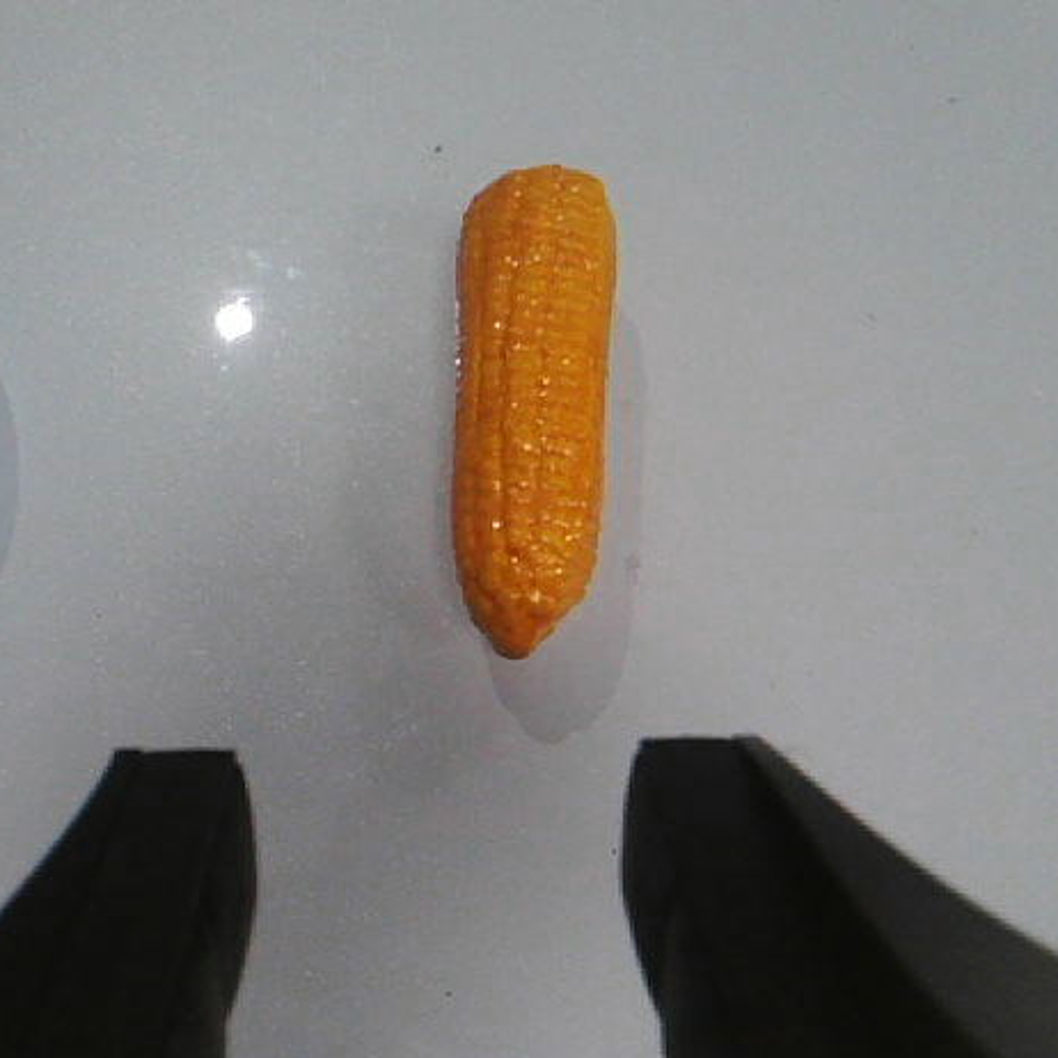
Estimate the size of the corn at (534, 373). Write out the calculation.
Actual size: about 13.1 cm
Edge pixels: (528, 654), (539, 168)
Size in the image = sqrt((539 - 528)^2 + (654 - 168)^2) = 486 px
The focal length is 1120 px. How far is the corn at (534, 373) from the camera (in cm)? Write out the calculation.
Distance = focal length * actual size / size in the image = 1120 * 13.1 / 486 = 30.2 cm
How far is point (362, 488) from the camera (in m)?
0.322
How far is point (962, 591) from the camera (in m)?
0.303
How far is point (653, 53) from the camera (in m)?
0.372
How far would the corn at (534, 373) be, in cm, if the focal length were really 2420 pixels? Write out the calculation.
Distance = focal length * actual size / size in the image = 2420 * 13.1 / 486 = 65.2 cm
